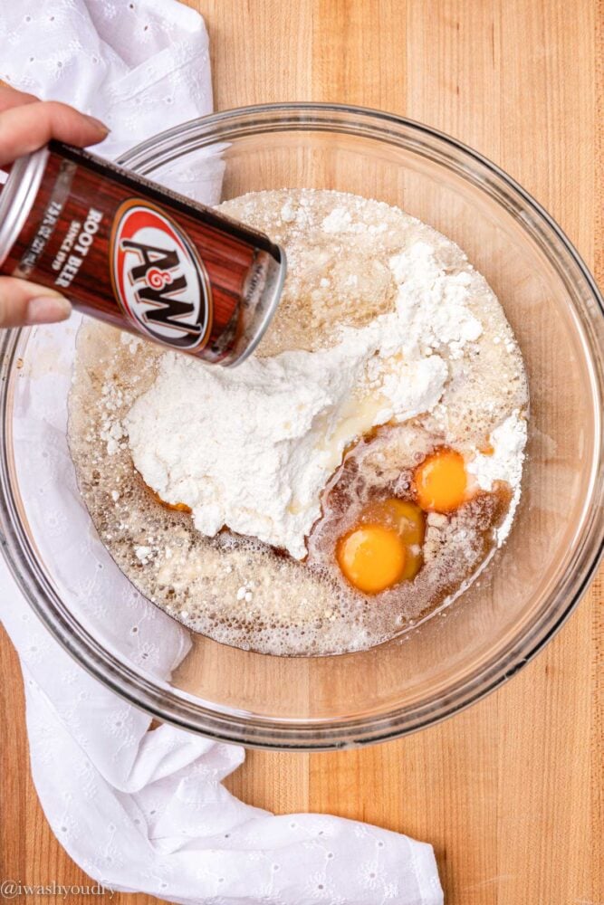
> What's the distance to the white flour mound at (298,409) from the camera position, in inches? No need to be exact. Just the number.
21
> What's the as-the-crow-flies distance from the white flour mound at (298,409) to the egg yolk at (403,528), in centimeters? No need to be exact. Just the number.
9
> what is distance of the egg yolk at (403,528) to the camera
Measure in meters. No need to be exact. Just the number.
0.58
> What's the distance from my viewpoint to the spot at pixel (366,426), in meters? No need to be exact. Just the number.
0.57
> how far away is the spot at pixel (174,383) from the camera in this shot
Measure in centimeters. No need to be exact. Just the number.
56
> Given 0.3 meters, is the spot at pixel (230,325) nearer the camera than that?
No.
